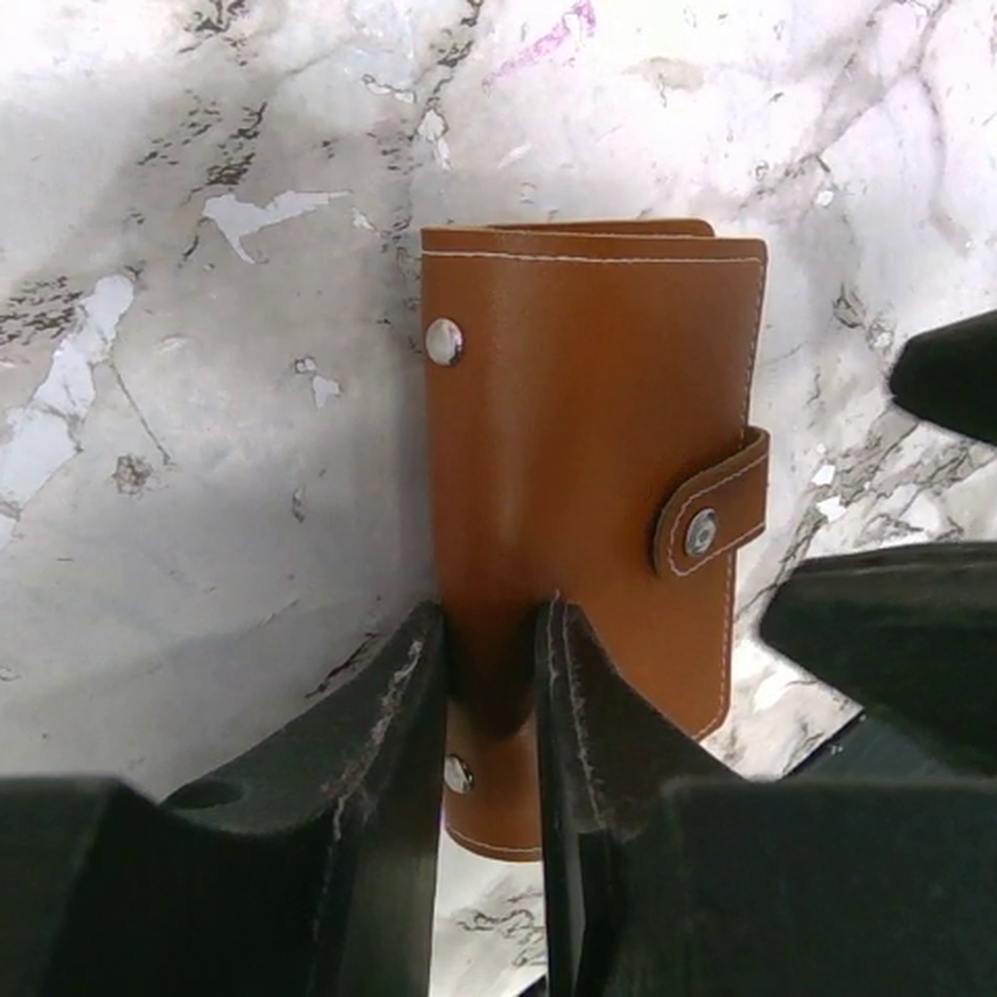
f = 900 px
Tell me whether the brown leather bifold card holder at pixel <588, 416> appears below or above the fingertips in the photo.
above

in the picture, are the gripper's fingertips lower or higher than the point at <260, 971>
higher

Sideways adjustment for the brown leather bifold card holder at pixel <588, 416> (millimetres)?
right: 14 mm

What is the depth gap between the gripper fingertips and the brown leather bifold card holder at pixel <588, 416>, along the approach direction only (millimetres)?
roughly 20 mm

